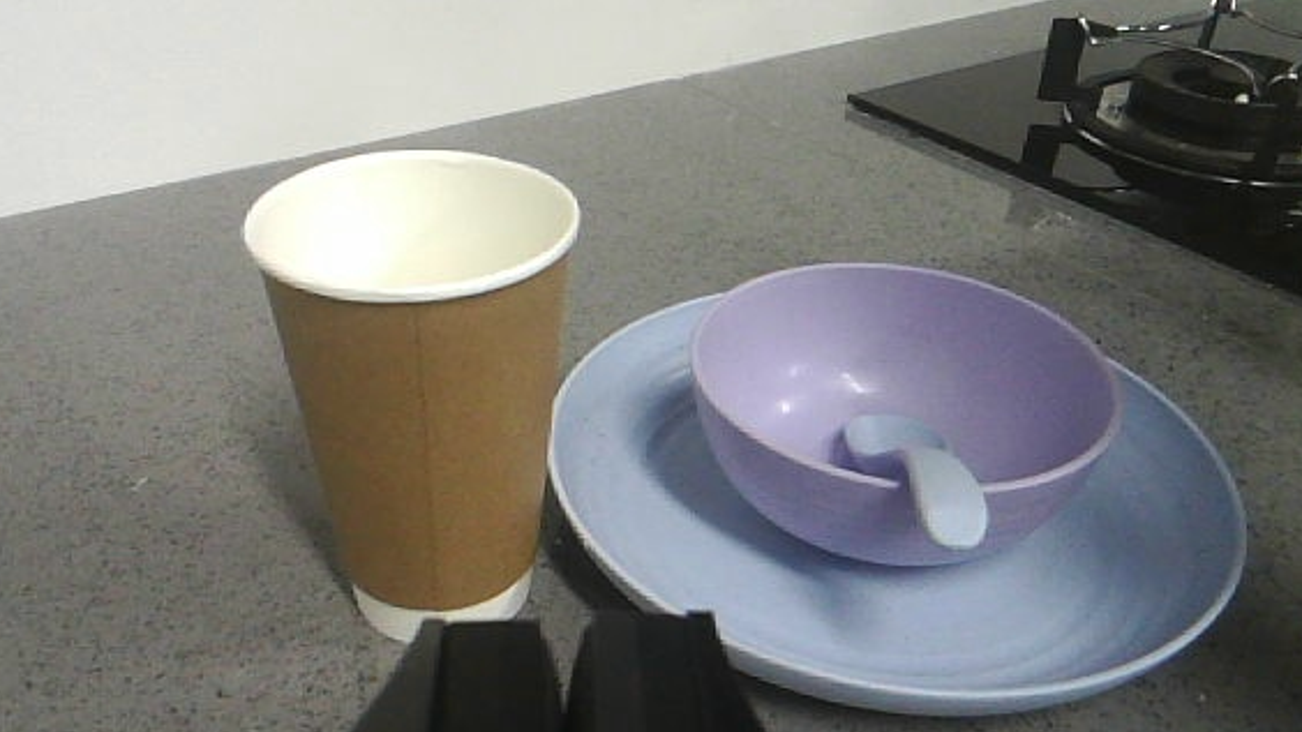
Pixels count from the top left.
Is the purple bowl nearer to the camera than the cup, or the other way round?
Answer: the cup
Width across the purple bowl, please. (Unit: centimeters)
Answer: 12.8 centimetres
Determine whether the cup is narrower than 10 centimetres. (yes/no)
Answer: yes
